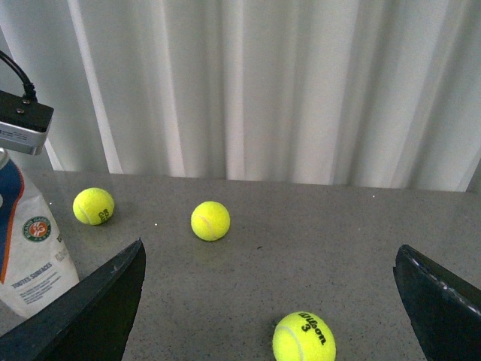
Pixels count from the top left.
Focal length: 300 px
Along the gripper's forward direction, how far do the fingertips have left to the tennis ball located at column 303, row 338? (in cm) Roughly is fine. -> 11
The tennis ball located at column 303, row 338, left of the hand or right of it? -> right
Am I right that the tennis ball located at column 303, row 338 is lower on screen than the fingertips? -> yes
